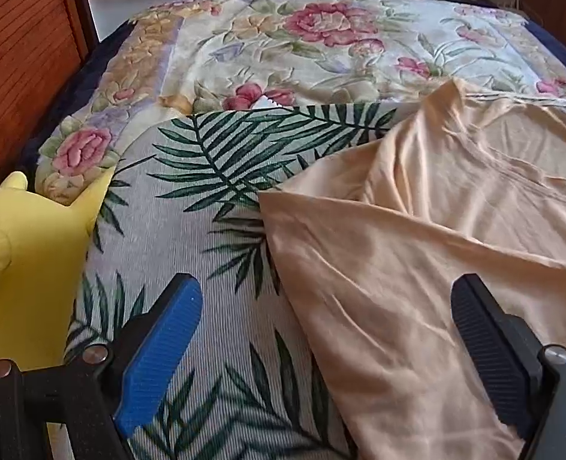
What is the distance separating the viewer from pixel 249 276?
6.55 inches

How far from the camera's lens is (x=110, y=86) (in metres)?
0.67

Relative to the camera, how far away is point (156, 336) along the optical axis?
0.09 m

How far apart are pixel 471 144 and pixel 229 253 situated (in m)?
0.15

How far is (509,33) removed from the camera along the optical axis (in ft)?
2.94

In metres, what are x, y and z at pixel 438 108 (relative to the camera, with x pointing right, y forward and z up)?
(0.095, 0.205, 0.073)

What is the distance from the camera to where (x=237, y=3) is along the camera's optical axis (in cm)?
97.7

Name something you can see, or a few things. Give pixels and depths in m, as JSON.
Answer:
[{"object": "peach cotton T-shirt", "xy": [485, 261], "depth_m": 0.150}]

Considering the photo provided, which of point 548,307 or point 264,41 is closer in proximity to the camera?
point 548,307

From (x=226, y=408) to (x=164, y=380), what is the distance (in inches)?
2.08

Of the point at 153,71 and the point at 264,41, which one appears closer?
the point at 153,71

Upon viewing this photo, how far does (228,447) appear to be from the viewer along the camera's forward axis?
0.406 ft

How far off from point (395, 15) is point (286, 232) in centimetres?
104.3

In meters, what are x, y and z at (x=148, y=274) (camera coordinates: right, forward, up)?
(-0.064, 0.169, -0.022)

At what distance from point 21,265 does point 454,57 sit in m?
0.94

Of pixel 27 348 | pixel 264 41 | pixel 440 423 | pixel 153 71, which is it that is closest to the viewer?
pixel 440 423

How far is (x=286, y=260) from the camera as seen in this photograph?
159mm

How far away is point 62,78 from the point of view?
2.536 feet
